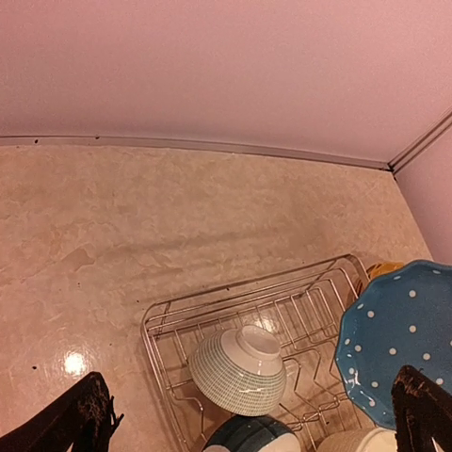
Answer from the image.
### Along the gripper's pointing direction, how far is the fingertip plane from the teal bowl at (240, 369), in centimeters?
14.3 centimeters ahead.

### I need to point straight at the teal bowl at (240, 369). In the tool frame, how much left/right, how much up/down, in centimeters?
Move 0.5 centimeters left and 16.4 centimeters down.

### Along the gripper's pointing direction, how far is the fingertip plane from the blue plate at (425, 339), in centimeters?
14.7 centimeters ahead.

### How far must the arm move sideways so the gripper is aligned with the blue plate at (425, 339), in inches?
About 7.1 inches right, I think.

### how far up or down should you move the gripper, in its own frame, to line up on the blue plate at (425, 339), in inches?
Shift 5.6 inches down.

